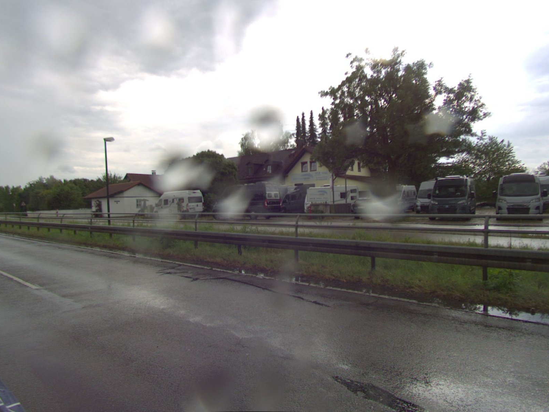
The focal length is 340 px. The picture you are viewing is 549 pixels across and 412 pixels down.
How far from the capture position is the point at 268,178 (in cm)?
4121

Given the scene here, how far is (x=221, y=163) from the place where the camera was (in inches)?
1429

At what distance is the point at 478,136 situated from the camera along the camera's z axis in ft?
62.3

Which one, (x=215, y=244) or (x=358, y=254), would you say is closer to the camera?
(x=358, y=254)

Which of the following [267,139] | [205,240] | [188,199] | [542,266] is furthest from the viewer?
[267,139]

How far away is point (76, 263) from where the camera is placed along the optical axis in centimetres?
930

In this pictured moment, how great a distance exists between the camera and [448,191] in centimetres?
2151

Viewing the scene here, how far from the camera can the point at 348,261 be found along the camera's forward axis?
8.58m

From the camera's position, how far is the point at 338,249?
743cm

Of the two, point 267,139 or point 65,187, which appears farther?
point 267,139

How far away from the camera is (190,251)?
34.7 ft

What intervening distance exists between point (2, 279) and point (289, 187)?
88.9ft

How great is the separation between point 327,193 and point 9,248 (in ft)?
63.8

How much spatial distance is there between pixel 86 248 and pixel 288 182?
28.6 metres

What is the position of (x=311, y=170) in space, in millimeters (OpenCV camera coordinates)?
(4086, -3810, 38097)

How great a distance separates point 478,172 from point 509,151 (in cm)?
479

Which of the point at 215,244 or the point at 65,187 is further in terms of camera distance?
the point at 65,187

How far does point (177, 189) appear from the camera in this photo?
35131mm

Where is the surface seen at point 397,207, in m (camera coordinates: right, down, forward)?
(7.29, 0.07, 20.73)

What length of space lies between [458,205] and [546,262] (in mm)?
15323

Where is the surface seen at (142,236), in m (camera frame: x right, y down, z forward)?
(-4.90, 1.10, 12.41)

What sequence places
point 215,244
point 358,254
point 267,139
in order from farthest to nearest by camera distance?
1. point 267,139
2. point 215,244
3. point 358,254

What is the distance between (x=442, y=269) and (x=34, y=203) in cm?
6227
